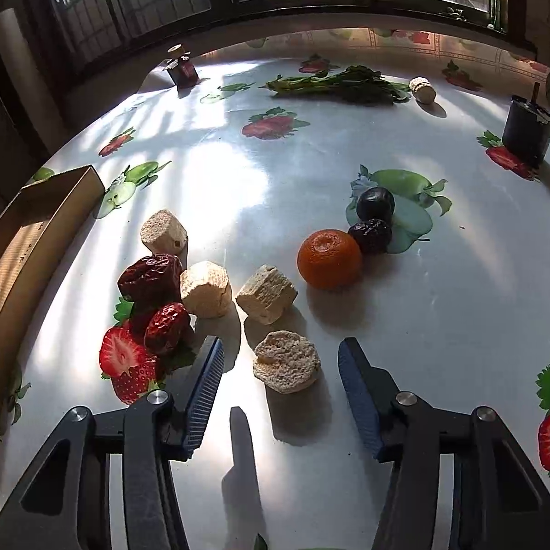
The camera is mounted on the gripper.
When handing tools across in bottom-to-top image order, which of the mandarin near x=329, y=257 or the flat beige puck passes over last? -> The mandarin.
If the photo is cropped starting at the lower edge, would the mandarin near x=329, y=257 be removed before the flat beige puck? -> No.
